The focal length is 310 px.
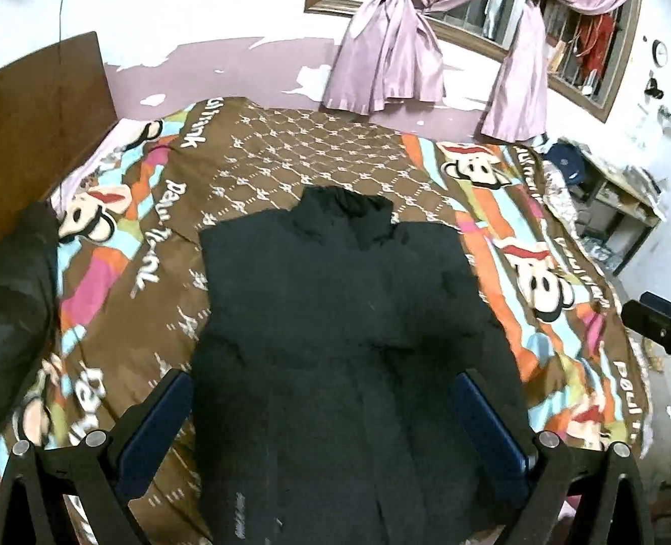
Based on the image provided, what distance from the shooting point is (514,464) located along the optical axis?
5.8cm

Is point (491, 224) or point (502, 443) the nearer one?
point (502, 443)

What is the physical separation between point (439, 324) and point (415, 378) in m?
0.112

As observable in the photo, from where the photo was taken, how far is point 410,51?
94.7 centimetres

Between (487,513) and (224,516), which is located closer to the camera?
(224,516)

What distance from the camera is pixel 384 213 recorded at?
624mm

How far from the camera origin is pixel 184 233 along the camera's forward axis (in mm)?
569

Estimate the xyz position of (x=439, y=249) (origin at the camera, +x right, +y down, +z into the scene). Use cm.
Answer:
(21.5, -4.8, 61.2)

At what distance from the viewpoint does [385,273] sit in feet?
1.899

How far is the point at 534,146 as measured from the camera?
4.172 ft

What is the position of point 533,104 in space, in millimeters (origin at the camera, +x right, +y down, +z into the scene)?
(937, -793, 1078)

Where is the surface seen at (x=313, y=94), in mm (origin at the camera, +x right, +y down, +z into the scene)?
(-85, -747, 1140)

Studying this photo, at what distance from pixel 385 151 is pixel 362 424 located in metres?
0.797

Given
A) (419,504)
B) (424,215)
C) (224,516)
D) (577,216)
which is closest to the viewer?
(224,516)

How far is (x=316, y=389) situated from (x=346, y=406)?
47 mm

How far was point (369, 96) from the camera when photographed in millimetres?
1075

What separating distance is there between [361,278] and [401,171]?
399 mm

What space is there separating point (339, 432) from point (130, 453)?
0.344 metres

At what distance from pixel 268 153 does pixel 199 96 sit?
1.967 ft

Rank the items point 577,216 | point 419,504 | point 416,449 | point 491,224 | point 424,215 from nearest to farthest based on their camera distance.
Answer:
point 419,504
point 416,449
point 424,215
point 491,224
point 577,216

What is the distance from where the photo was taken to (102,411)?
28.9 centimetres

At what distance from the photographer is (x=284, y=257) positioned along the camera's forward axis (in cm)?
53.4
